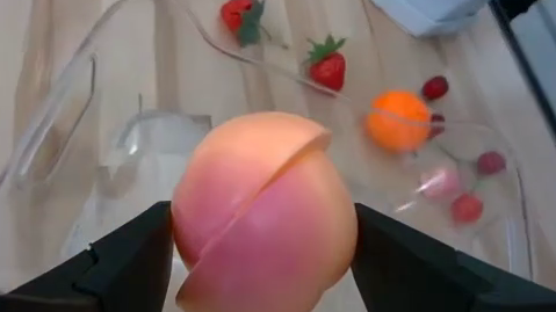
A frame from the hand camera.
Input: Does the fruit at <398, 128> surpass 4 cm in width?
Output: yes
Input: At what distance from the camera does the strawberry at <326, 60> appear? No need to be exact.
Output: around 33 cm
